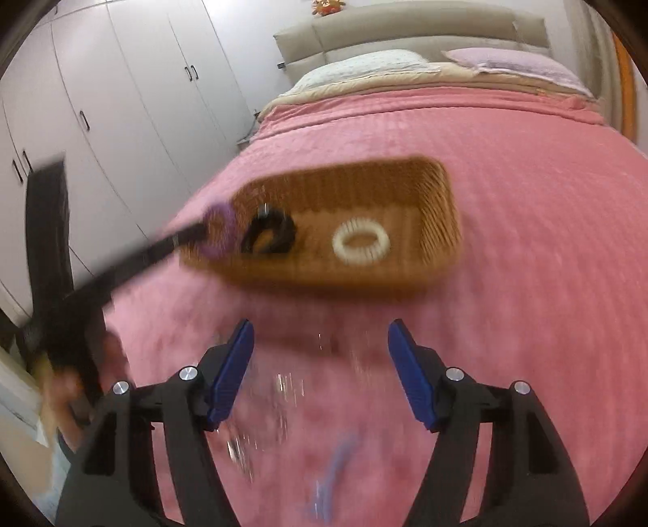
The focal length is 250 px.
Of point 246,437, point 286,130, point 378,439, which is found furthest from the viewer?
point 286,130

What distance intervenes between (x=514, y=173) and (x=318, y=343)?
385 millimetres

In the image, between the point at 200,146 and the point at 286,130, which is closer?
the point at 286,130

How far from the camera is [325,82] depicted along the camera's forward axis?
0.925 metres

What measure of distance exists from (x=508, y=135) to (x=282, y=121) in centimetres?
88.8

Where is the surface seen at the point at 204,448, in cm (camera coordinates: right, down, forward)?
(-3.1, 4.8, 4.6)

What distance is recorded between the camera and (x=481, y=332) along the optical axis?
164 millimetres

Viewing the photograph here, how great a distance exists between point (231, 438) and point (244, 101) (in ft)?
7.244

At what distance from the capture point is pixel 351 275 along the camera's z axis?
0.171 m

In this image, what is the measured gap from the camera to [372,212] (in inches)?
11.91

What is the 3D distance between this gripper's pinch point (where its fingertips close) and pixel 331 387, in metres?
0.074

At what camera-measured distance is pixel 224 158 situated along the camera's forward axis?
5.131 ft

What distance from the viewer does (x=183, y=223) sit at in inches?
20.33

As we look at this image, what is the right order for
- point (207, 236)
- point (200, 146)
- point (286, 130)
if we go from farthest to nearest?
1. point (200, 146)
2. point (286, 130)
3. point (207, 236)

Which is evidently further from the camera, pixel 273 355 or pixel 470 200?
pixel 470 200

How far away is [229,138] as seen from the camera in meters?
1.590

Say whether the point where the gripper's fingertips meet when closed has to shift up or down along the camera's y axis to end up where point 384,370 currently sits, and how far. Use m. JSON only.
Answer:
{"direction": "down", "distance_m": 0.043}

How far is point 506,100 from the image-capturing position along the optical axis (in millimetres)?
595

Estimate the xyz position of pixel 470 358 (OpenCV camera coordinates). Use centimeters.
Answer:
(11.0, 7.0, 15.4)

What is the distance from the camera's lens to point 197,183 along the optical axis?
4.471ft

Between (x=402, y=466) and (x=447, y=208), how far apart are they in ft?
0.653

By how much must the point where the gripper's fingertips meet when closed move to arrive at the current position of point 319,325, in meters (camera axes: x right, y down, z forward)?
(-0.004, 0.018, 0.091)

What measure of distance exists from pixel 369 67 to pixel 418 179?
0.960m

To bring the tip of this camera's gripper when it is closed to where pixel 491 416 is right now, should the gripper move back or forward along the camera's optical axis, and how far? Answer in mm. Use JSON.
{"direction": "back", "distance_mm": 72}

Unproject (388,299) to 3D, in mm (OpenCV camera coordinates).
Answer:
(58, 32, 216)

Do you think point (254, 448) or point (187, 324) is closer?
point (254, 448)

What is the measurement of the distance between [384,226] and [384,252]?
0.167 feet
